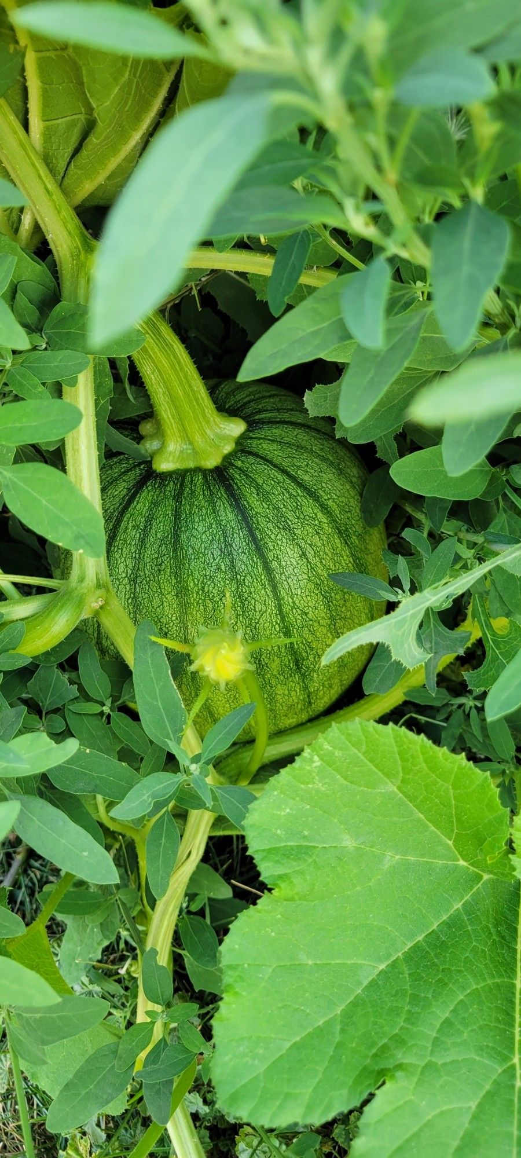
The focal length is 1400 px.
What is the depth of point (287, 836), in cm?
64.9
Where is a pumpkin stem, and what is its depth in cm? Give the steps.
Pixel: (179, 405)
Edge pixels: (148, 317), (206, 468)
Apparent span = sqrt((206 - 148)^2 + (468 - 317)^2) = 162 px
True span ≈ 9.0 cm
Distance from the camera = focal length * true span / apparent span = 1400 * 9.0 / 162 = 77.8 cm
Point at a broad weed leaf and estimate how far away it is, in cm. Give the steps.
Pixel: (171, 204)
Edge pixels: (92, 333), (243, 97)
Apparent span = sqrt((243 - 92)^2 + (333 - 97)^2) = 280 px
True span ≈ 7.7 cm
Distance from the camera = focal length * true span / apparent span = 1400 * 7.7 / 280 = 38.5 cm
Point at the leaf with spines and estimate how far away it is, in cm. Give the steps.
Pixel: (376, 951)
Edge pixels: (376, 725), (376, 1155)
Apparent span = 1155 - 725 = 430 px
True span ≈ 19.7 cm
Distance from the camera = focal length * true span / apparent span = 1400 * 19.7 / 430 = 64.1 cm
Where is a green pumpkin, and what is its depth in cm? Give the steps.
Pixel: (251, 552)
Edge pixels: (213, 396), (293, 722)
Apparent span = sqrt((293 - 213)^2 + (722 - 396)^2) = 336 px
True span ≈ 18.4 cm
Distance from the camera = focal length * true span / apparent span = 1400 * 18.4 / 336 = 76.7 cm
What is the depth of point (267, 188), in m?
0.447
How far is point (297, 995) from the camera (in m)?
0.626
